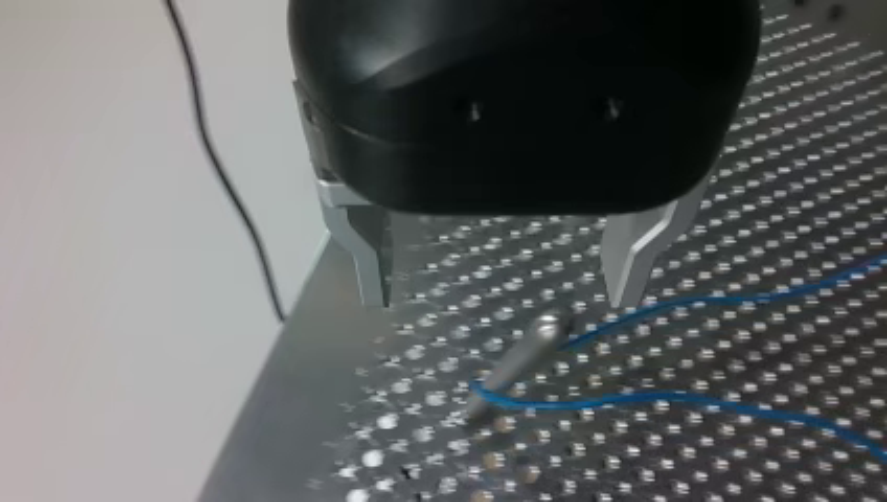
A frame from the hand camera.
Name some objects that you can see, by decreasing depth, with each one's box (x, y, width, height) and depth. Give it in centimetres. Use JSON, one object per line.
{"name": "black cable", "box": [165, 0, 122, 322], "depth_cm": 39.9}
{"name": "silver metal rod", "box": [464, 312, 109, 111], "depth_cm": 21.1}

